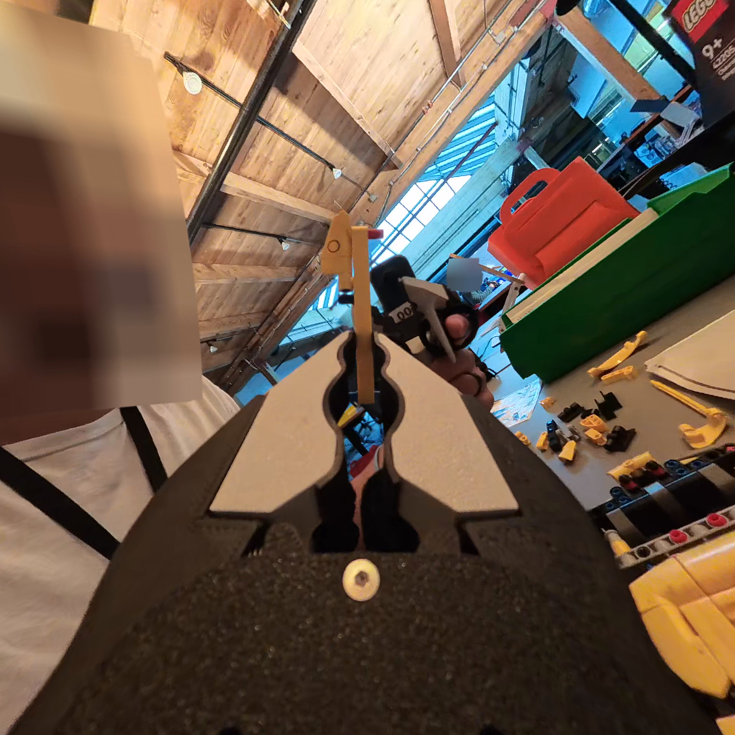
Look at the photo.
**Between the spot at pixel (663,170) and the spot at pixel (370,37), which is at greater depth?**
The spot at pixel (370,37)

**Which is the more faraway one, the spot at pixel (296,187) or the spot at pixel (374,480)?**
The spot at pixel (296,187)

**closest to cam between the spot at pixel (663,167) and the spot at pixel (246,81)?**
The spot at pixel (663,167)

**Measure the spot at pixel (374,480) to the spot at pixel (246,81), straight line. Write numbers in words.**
Three thousand five hundred sixteen millimetres

